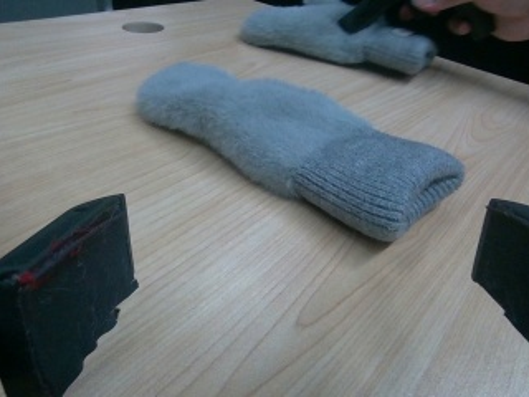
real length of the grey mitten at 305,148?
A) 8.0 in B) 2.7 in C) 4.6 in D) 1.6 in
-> A
